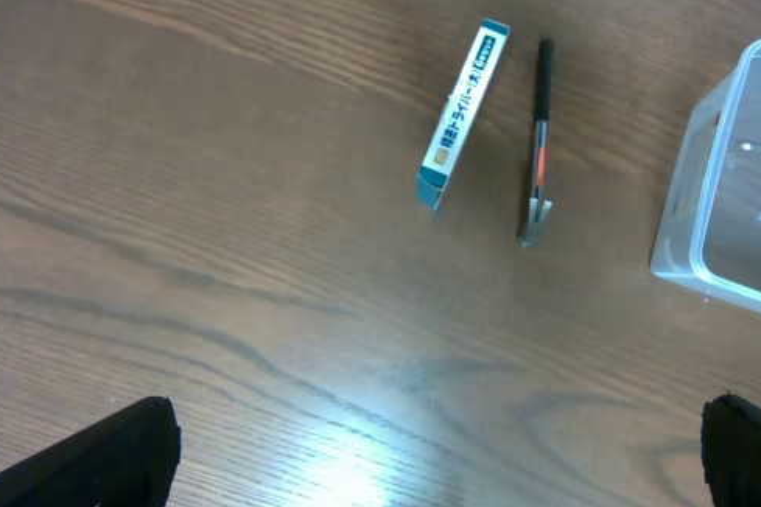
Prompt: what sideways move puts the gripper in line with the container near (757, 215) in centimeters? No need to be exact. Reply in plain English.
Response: 27 cm right, approximately.

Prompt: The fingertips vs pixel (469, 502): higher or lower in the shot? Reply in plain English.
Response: In the shot, the fingertips appear higher than pixel (469, 502).

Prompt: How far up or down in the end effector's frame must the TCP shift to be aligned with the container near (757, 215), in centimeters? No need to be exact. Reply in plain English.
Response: It's 10 cm down in the gripper's frame.

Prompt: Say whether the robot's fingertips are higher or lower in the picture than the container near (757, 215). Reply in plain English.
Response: The robot's fingertips are lower in the picture.

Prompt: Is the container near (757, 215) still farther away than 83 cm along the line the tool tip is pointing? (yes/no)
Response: no

